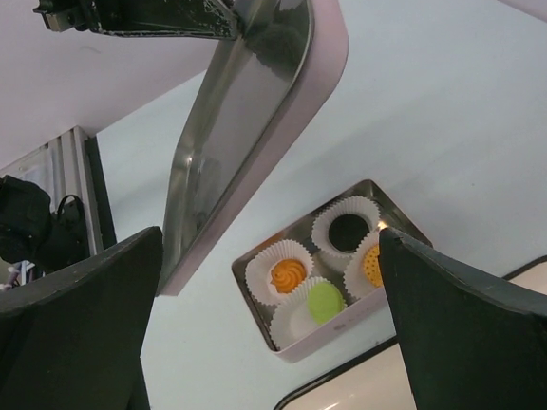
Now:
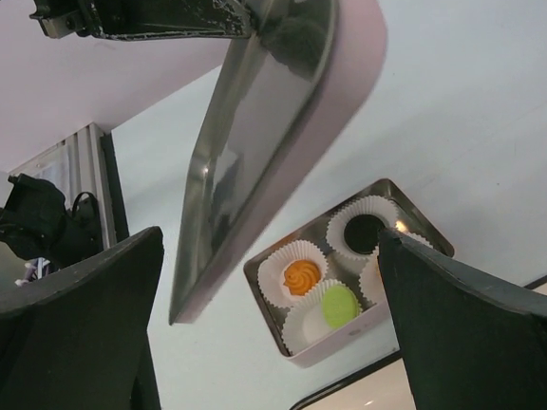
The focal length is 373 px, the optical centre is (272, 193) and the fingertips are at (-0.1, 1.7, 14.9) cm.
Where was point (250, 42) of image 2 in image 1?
[236, 43]
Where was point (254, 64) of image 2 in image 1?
[239, 64]
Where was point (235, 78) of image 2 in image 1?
[221, 77]
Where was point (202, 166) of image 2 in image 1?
[186, 156]
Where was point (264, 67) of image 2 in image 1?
[248, 67]
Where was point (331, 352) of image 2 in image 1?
[318, 347]
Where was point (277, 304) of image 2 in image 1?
[265, 301]
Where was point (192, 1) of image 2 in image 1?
[185, 5]
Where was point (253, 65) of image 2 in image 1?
[237, 65]
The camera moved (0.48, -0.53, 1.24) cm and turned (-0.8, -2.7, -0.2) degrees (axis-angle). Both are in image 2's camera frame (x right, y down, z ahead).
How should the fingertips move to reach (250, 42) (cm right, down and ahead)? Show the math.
Same point in image 1: (236, 43)
Lens distortion: small
With the camera's turn undone = (236, 43) rotated by (0.8, 2.7, 0.2) degrees = (254, 37)
Disparity in y = 37 − 42 = -5 px, too small to triangulate
Estimated depth ≈ 18.8 cm
Right of the camera = (x − centre x) × depth / focal length = (250 − 272) × 18.8 / 373 = -1.1 cm
Down from the camera = (y − centre y) × depth / focal length = (42 − 193) × 18.8 / 373 = -7.6 cm
Offset = (right, down, depth) − fingertips = (-1.1, -7.6, 18.8) − (-0.1, 1.7, 14.9) = (-1.0, -9.3, 3.9) cm
Would the fingertips close on that exact spot? no
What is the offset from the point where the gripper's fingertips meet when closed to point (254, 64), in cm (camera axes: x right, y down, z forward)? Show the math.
Same point in image 1: (239, 64)
Lens distortion: small
With the camera's turn undone = (239, 64) rotated by (0.8, 2.7, 0.2) degrees = (257, 58)
Disparity in y = 58 − 64 = -6 px, too small to triangulate
Estimated depth ≈ 18.3 cm
Right of the camera = (x − centre x) × depth / focal length = (254 − 272) × 18.3 / 373 = -0.9 cm
Down from the camera = (y − centre y) × depth / focal length = (64 − 193) × 18.3 / 373 = -6.3 cm
Offset = (right, down, depth) − fingertips = (-0.9, -6.3, 18.3) − (-0.1, 1.7, 14.9) = (-0.8, -8.0, 3.4) cm
Would the fingertips close on that exact spot? no
